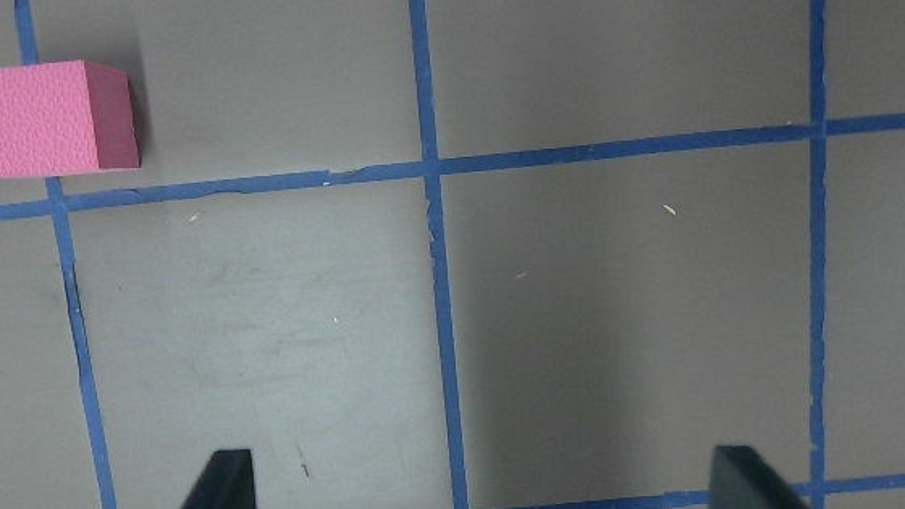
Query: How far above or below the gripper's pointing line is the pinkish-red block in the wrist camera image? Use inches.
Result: Relative to where the jaws point in the wrist view, the pinkish-red block is 2.8in up.
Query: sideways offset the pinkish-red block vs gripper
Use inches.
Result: The lateral shift required before the jaws line up with the pinkish-red block is 8.6in to the left.
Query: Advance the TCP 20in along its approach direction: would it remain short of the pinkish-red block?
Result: No.
